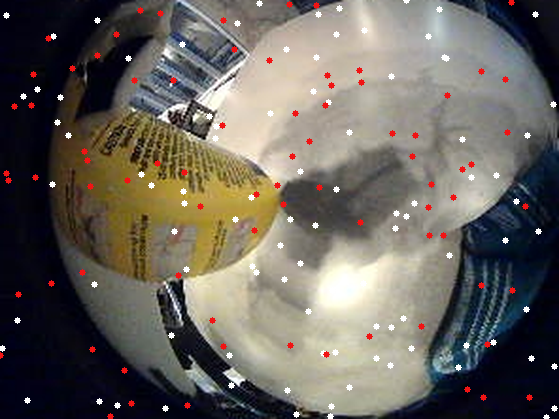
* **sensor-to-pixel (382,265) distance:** 7.9 centimetres
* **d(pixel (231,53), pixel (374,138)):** 325.8 centimetres
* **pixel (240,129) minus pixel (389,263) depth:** 12.8 centimetres
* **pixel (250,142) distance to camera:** 18.1 centimetres
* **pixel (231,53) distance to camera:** 156.3 centimetres
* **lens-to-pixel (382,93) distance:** 7.4 centimetres
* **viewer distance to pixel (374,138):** 8.3 centimetres
